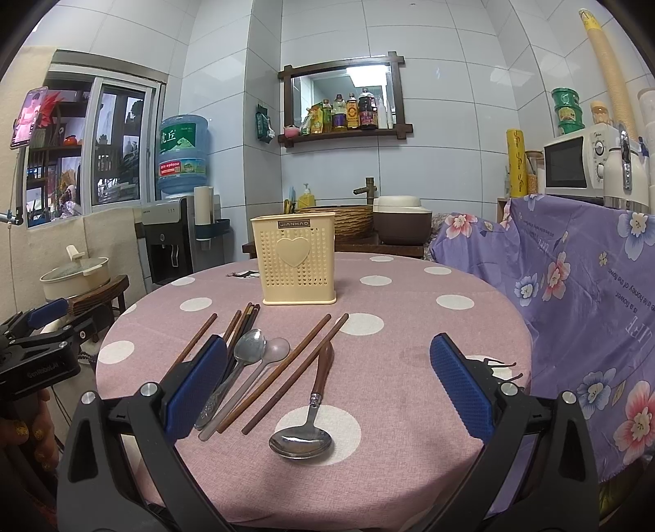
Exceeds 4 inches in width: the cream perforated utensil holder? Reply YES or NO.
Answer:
YES
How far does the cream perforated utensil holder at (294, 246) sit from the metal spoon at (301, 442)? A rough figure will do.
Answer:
The distance of the metal spoon at (301, 442) from the cream perforated utensil holder at (294, 246) is about 12 inches.
